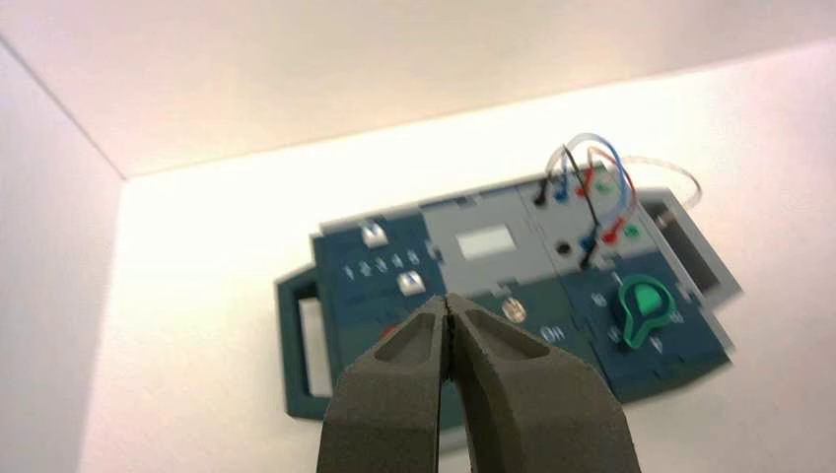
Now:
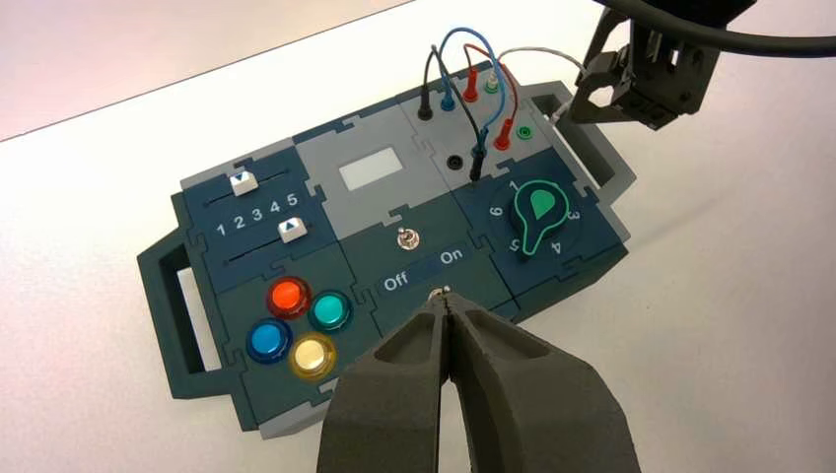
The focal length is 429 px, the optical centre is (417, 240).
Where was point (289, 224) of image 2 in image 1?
[412, 279]
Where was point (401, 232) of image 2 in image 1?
[508, 303]
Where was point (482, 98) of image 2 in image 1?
[594, 196]
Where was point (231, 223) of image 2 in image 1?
[358, 268]
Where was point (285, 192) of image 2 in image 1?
[408, 250]
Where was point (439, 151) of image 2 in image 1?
[550, 236]
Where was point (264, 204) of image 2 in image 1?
[388, 257]
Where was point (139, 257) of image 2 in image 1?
[276, 284]
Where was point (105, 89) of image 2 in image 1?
[263, 140]
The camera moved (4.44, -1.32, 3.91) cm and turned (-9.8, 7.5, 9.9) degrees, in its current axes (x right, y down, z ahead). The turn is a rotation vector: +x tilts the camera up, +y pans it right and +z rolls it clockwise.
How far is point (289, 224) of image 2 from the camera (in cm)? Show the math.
Match in image 1: (412, 279)
Lens distortion: small
Without the rotation = (412, 279) rotated by (9.8, -7.5, -9.9) degrees = (356, 211)
Parallax in x = 356 − 289 = 67 px
Pixels from centre = 356 − 417 = -61 px
Depth = (focal length × move right − pixels from centre × move ahead) ÷ parallax = (429 × 4.44 − (-61) × 3.91) ÷ 67 = (1904.76 − (-238.51)) ÷ 67 = 2143.27 ÷ 67 = 32.0 cm
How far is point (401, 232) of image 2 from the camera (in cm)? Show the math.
Match in image 1: (508, 303)
Lens distortion: small
Without the rotation = (508, 303) rotated by (9.8, -7.5, -9.9) degrees = (453, 218)
Parallax in x = 453 − 401 = 52 px
Pixels from centre = 453 − 417 = 36 px
Depth = (focal length × move right − pixels from centre × move ahead) ÷ parallax = (429 × 4.44 − 36 × 3.91) ÷ 52 = (1904.76 − 140.76) ÷ 52 = 1764 ÷ 52 = 33.9 cm
